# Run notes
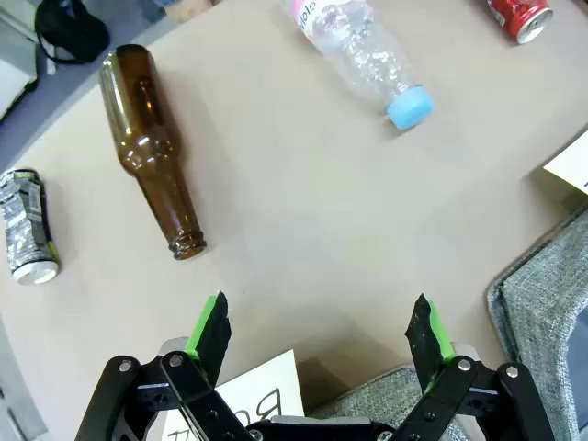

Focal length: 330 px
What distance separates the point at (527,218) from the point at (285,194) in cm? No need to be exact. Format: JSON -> {"result_cm": 20}
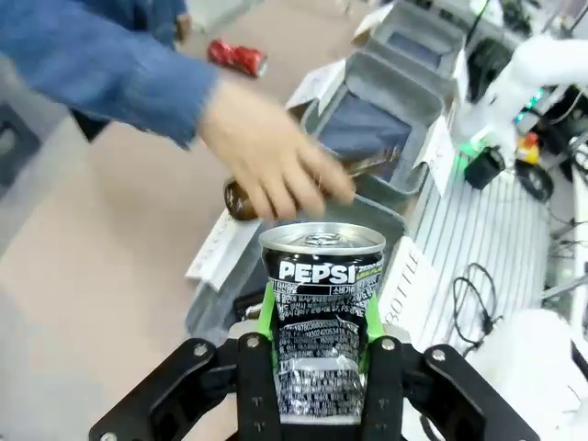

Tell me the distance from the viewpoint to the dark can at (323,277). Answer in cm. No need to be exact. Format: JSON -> {"result_cm": 12}
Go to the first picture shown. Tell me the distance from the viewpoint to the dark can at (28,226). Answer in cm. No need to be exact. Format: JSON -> {"result_cm": 24}
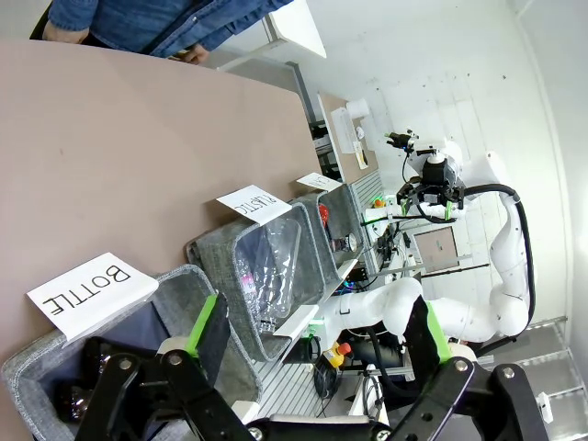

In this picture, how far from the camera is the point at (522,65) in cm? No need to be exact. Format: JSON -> {"result_cm": 254}
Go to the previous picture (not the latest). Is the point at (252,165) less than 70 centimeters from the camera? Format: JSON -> {"result": true}
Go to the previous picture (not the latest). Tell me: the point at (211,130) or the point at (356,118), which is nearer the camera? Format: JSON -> {"result": "point at (211,130)"}
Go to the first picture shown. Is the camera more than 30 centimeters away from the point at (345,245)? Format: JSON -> {"result": false}
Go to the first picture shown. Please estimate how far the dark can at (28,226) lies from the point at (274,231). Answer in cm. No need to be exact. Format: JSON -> {"result_cm": 24}
